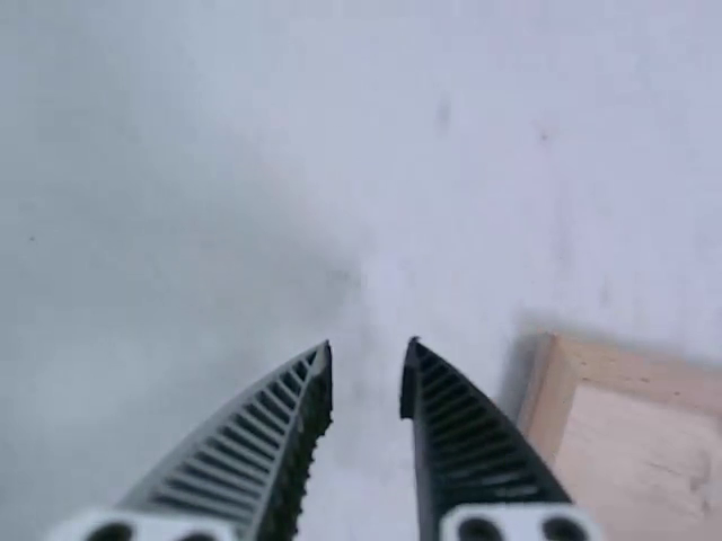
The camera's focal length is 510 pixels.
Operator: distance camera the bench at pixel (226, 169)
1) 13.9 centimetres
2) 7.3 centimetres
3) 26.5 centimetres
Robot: 1) 13.9 centimetres
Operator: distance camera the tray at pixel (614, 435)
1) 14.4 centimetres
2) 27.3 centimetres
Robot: 1) 14.4 centimetres
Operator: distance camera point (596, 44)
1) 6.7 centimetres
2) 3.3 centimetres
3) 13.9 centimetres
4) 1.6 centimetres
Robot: 3) 13.9 centimetres
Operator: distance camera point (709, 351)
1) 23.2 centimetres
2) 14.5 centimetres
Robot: 2) 14.5 centimetres
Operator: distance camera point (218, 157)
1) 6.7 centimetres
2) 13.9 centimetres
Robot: 2) 13.9 centimetres
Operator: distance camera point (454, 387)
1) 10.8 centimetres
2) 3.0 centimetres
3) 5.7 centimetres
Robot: 1) 10.8 centimetres
